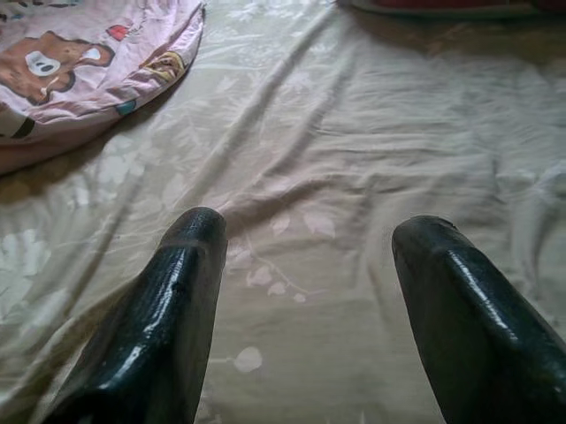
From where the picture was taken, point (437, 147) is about 43 centimeters away.
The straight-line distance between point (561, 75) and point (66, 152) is 72 centimeters.
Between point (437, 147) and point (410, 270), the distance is 39 centimeters.
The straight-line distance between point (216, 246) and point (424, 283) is 5 centimeters.
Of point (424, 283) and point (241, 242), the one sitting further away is point (241, 242).
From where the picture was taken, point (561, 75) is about 52 centimeters away.
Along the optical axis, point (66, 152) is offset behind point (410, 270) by 38 centimeters.
